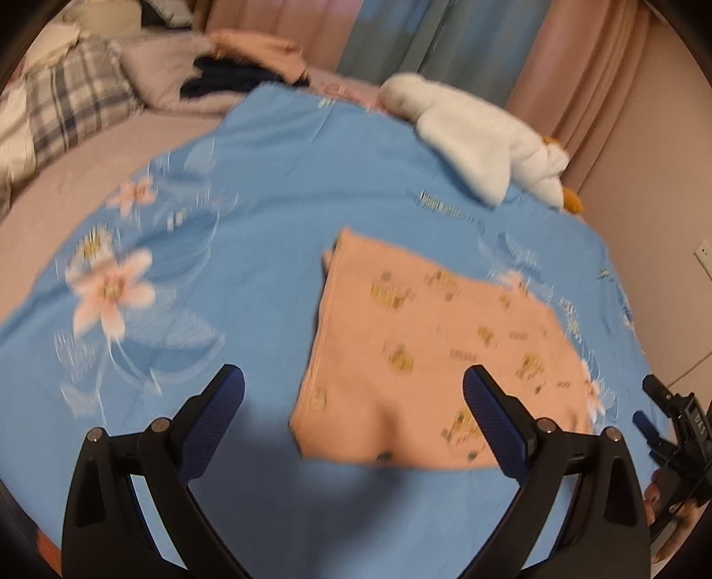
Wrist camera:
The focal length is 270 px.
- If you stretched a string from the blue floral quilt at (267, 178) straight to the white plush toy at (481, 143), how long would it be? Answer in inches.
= 17.6
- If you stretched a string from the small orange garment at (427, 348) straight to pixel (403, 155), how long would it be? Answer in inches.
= 16.8
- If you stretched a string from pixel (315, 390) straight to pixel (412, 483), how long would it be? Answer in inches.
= 3.9
